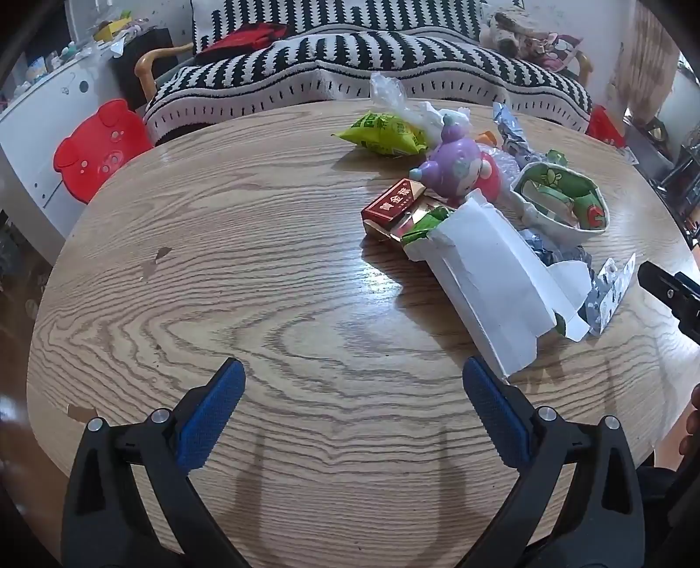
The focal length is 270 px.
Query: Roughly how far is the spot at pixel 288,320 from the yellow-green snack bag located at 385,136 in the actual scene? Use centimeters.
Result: 18.6 cm
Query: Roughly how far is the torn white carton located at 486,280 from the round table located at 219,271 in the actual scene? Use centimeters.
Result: 18.9 cm
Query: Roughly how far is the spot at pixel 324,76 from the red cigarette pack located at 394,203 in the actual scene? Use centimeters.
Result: 64.5 cm
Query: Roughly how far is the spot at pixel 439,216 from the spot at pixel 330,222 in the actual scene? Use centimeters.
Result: 9.3 cm
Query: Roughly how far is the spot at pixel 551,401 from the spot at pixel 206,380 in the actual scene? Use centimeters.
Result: 23.3 cm
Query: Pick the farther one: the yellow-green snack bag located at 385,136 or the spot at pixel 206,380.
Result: the yellow-green snack bag located at 385,136
